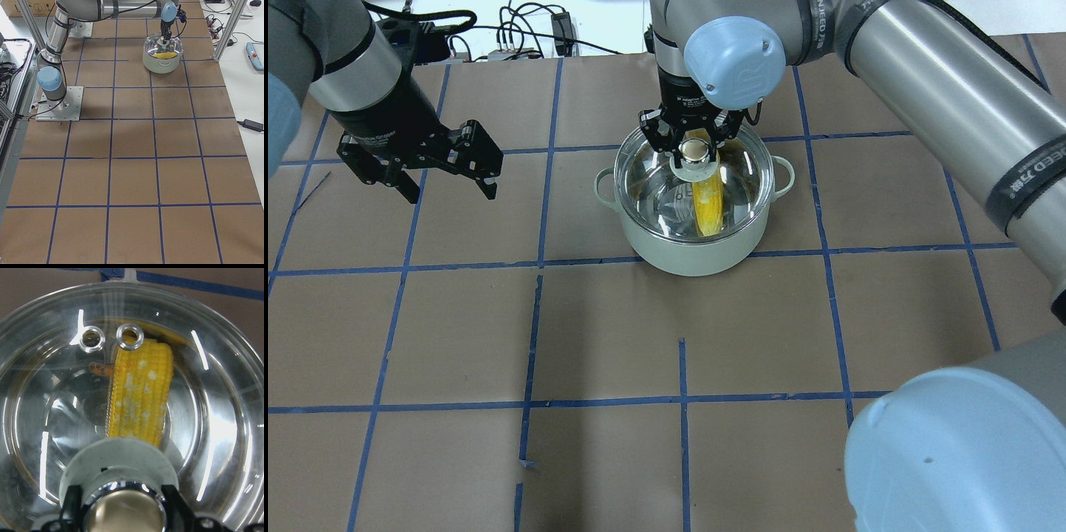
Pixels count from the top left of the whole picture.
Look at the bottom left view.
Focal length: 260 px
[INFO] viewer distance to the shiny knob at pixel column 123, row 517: 5 inches
